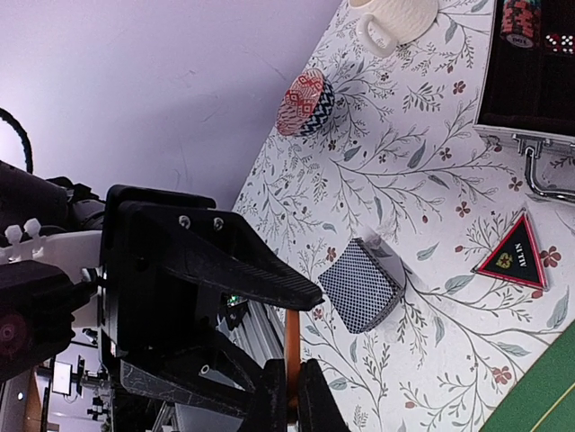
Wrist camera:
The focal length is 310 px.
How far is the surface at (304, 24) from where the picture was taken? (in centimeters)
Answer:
60.6 centimeters
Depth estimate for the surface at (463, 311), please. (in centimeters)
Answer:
22.0 centimeters
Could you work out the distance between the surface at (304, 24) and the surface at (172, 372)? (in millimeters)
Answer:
705 millimeters
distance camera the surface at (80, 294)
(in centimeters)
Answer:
10.2 centimeters
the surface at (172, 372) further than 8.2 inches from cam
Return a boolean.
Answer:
false
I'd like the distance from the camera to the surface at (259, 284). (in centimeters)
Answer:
10.2 centimeters
